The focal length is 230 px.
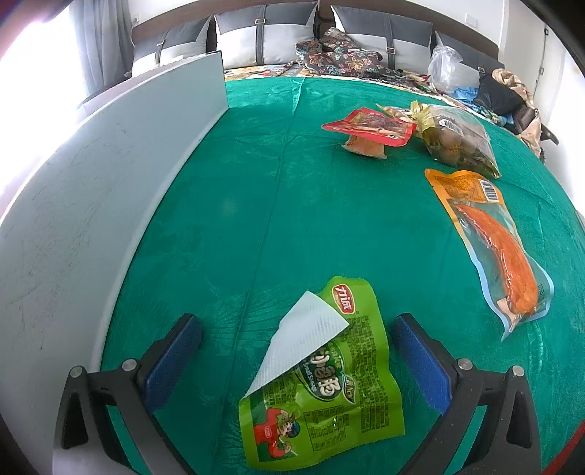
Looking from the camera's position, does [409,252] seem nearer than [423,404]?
No

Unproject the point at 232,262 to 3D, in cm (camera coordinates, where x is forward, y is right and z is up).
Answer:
(12.9, -3.7, -0.7)

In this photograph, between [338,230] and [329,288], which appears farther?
[338,230]

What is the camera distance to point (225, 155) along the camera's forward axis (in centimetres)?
19.7

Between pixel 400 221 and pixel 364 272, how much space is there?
54 millimetres

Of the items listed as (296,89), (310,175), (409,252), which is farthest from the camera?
(296,89)

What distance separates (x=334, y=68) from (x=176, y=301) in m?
0.952

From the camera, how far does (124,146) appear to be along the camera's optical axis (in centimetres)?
10.7

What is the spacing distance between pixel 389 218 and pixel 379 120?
0.124m

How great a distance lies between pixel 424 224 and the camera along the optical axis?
0.477 ft

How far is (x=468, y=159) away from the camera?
0.175 m

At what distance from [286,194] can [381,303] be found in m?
0.101

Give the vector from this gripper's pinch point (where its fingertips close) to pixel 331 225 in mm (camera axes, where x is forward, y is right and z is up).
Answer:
(14, 24, 51)

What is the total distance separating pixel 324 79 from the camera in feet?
1.272

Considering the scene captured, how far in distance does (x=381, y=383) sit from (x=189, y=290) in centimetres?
11.1

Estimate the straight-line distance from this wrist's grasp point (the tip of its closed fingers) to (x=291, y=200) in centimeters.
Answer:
7.6

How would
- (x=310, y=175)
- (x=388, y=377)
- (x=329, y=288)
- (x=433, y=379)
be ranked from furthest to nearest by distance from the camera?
(x=310, y=175)
(x=329, y=288)
(x=388, y=377)
(x=433, y=379)

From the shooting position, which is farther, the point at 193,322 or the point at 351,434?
the point at 193,322

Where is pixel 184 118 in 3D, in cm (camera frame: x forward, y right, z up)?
(17.6, -11.0, 13.1)

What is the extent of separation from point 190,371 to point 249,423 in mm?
43

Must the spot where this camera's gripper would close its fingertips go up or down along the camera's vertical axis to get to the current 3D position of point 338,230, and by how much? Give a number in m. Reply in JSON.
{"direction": "up", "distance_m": 0.048}

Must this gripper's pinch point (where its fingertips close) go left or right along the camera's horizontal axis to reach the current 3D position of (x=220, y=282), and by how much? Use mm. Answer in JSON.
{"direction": "left", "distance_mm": 42}

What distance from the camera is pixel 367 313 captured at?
9.6cm

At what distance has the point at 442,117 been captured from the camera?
166mm

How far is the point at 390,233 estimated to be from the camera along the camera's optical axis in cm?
14.1

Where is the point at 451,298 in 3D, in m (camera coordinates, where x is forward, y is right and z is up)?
(0.113, 0.097, -0.029)

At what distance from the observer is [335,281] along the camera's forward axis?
0.112 m
